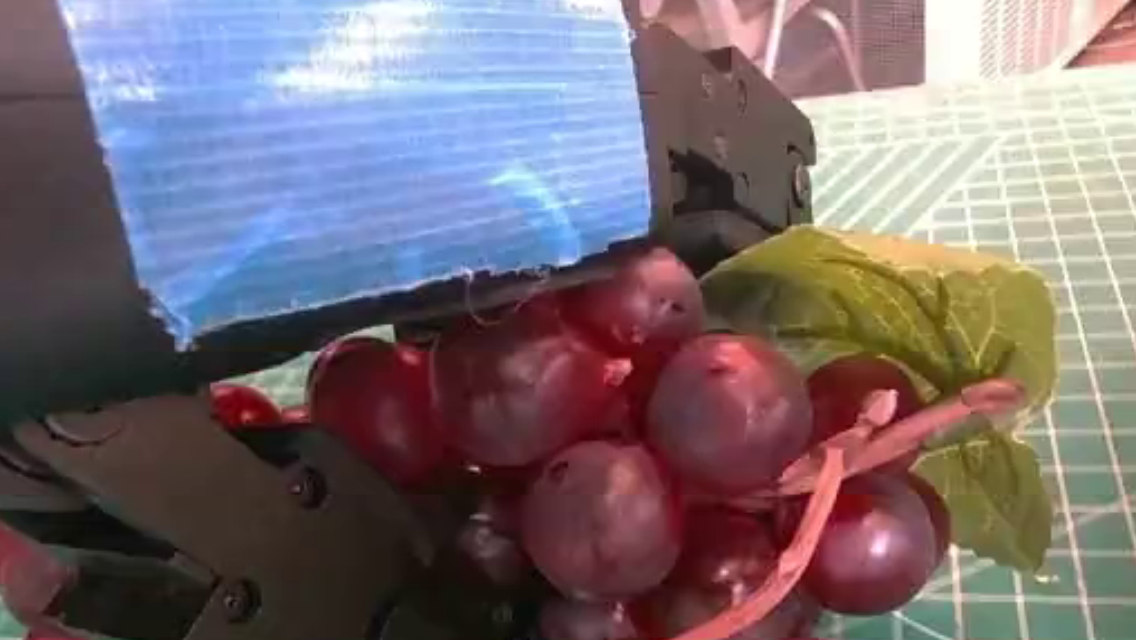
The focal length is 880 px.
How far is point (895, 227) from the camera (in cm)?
22.7
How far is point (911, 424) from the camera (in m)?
0.104
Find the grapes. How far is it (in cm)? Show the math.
Pixel: (658, 515)
Edges: (519, 520), (683, 520)
Span in the image = 683 − 519 = 164 px
Physical span ≈ 1.8 cm
Depth = focal length × physical span / span in the image = 880 × 1.8 / 164 = 9.7 cm
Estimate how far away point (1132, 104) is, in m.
0.249
